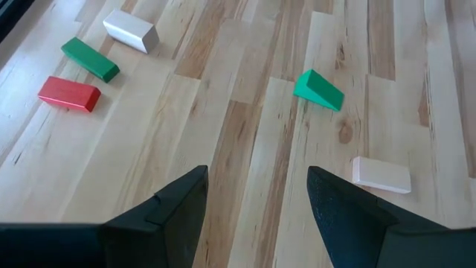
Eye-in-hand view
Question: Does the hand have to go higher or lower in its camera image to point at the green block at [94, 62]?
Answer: up

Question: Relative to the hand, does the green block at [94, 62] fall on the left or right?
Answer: left

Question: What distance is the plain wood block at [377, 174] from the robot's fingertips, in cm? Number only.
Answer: 22.2

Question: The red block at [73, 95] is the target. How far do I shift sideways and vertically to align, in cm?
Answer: left 21.1; up 0.3

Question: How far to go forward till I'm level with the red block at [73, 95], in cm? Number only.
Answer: 18.9

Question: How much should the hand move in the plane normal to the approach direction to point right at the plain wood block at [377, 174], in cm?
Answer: right 14.7; down 7.9

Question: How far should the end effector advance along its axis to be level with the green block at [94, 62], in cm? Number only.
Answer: 22.3

